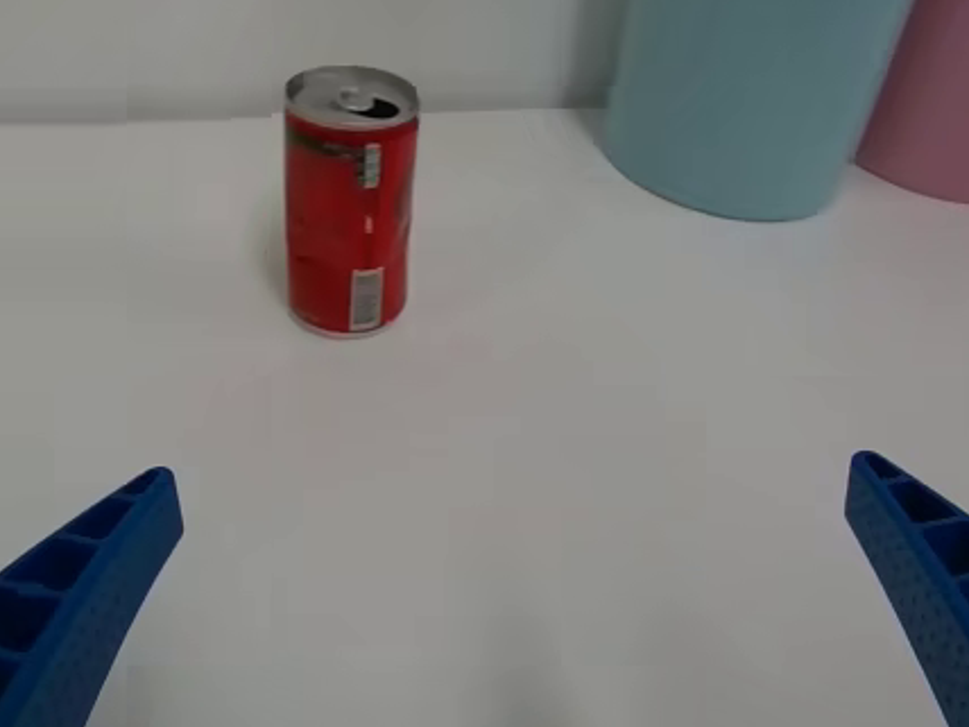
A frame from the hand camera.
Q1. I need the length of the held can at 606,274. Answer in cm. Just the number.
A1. not found

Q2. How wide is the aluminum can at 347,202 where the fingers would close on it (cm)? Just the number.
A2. 5.1

